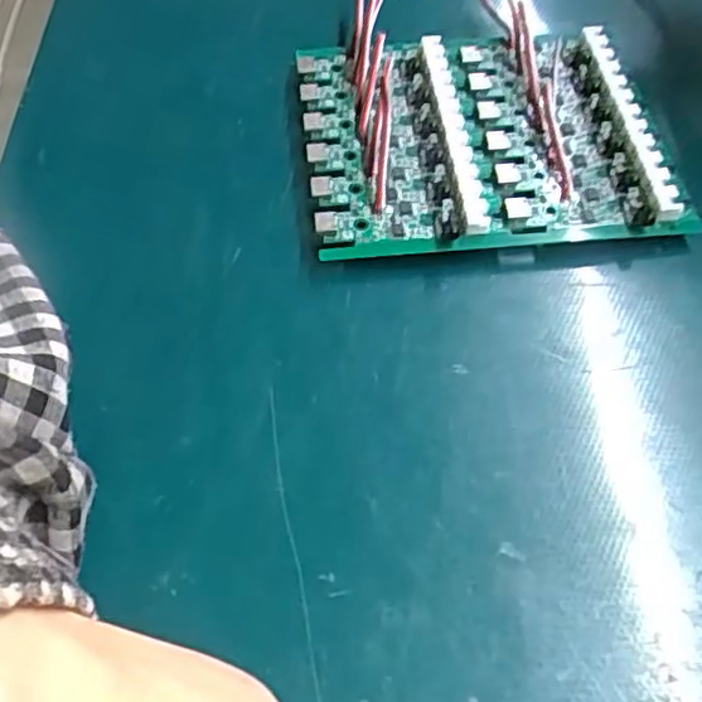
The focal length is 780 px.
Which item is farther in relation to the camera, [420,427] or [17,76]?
[17,76]

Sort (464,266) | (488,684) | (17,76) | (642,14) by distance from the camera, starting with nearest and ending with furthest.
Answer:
(488,684), (464,266), (642,14), (17,76)

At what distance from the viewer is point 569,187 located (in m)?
0.27

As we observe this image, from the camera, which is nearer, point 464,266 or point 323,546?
point 323,546

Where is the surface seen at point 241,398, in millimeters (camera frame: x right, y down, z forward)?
(-33, 14, 231)

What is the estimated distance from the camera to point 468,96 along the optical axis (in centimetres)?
28.8

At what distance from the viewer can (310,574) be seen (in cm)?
20.6

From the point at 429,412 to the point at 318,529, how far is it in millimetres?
48

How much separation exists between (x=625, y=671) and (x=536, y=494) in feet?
0.16

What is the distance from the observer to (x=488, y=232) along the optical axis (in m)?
0.26

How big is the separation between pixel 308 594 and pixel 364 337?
81 mm

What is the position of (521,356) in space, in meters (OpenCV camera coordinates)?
(0.052, 0.002, 0.244)

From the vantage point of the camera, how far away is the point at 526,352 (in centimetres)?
24.5

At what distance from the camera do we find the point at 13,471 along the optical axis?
0.546ft

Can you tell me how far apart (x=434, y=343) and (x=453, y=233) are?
0.04 meters

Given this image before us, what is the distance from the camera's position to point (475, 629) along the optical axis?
0.653 ft

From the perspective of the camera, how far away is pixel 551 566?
20.8 centimetres

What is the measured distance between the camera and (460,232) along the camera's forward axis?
0.825 ft

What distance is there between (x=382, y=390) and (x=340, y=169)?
0.275ft

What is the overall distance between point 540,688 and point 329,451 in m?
0.08

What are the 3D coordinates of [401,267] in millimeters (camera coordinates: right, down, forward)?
(16, -27, 255)

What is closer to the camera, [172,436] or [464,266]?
[172,436]

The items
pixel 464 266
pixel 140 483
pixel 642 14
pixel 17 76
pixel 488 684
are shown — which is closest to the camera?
pixel 488 684
